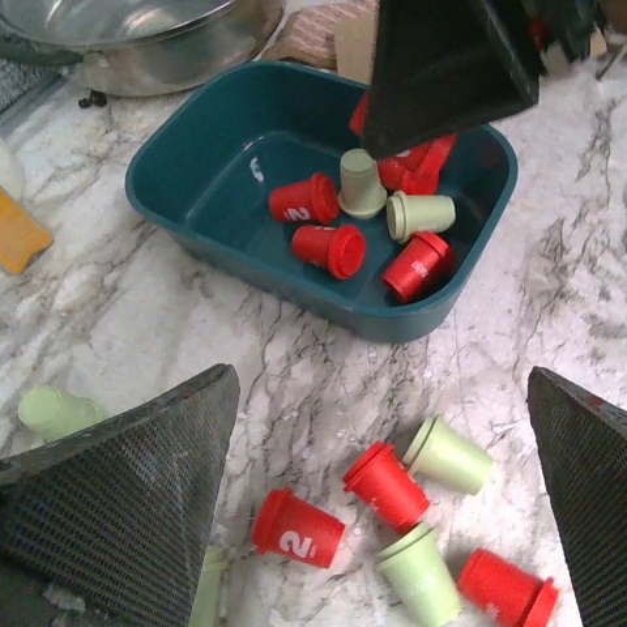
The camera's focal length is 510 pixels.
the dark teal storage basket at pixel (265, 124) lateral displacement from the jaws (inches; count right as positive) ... -3.7
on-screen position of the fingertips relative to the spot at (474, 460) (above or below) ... above
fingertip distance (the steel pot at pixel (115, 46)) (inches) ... 15.3
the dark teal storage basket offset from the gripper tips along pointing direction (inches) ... 12.3
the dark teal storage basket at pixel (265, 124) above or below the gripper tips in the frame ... above
